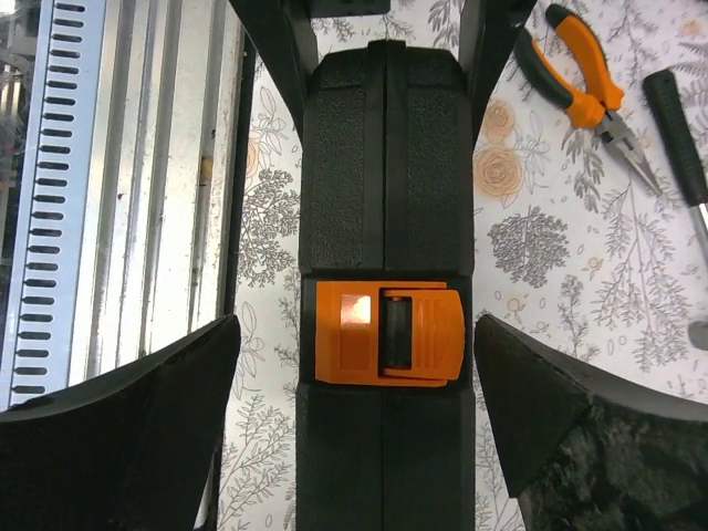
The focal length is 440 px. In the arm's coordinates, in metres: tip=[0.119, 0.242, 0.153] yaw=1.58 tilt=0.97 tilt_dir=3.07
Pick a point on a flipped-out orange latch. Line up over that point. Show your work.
Flipped-out orange latch: at (384, 332)
Where the gripper would land: (355, 324)
Gap right in the picture ≈ 0.011 m
Gap up in the picture ≈ -0.003 m
Picture right, in the arm's axes = (cos(yaw), sin(yaw)) = (cos(1.58), sin(1.58)) = (-0.009, 1.000)
Picture up, in the arm's axes = (-sin(yaw), cos(yaw)) = (-1.000, -0.009)
Move = gap right × picture right + gap up × picture up = 0.011 × (-0.009, 1.000) + (-0.003) × (-1.000, -0.009) = (0.003, 0.011) m
New position = tip + move = (0.119, 0.242) + (0.003, 0.011) = (0.122, 0.253) m
Length of the move = √(0.003² + 0.011²) = 0.011 m
Lined up to begin with (within 0.02 m)? 0.011 < 0.02, so yes
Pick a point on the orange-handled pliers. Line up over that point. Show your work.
Orange-handled pliers: at (591, 110)
Where the gripper would land: (355, 324)
Gap right in the picture ≈ 0.186 m
Gap up in the picture ≈ 0.149 m
Picture right, in the arm's axes = (cos(yaw), sin(yaw)) = (cos(1.58), sin(1.58)) = (-0.009, 1.000)
Picture up, in the arm's axes = (-sin(yaw), cos(yaw)) = (-1.000, -0.009)
Move = gap right × picture right + gap up × picture up = 0.186 × (-0.009, 1.000) + 0.149 × (-1.000, -0.009) = (-0.151, 0.185) m
New position = tip + move = (0.119, 0.242) + (-0.151, 0.185) = (-0.032, 0.427) m
Length of the move = √((-0.151)² + 0.185²) = 0.239 m
Lined up to begin with (within 0.02 m)? 0.239 ≥ 0.02, so no
